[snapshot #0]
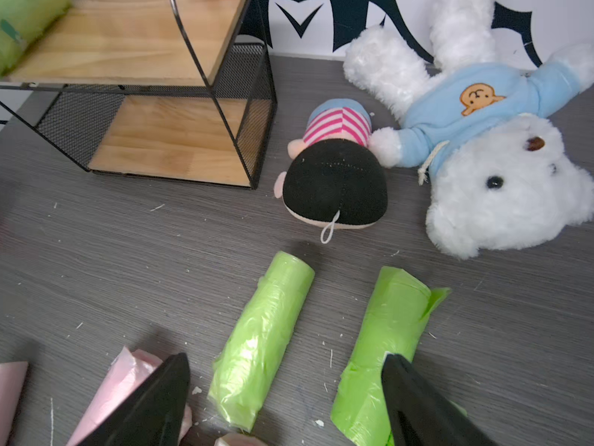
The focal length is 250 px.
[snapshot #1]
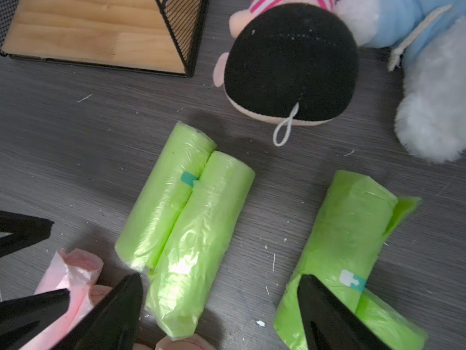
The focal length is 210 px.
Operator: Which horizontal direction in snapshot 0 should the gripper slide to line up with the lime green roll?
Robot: left
